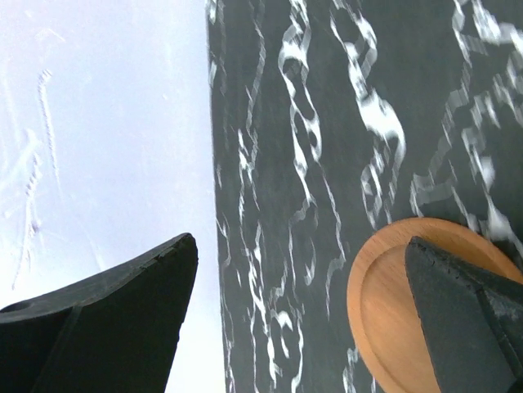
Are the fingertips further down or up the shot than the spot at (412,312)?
up
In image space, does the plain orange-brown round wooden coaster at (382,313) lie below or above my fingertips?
below
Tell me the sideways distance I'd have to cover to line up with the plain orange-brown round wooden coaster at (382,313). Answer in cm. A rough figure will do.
right by 4
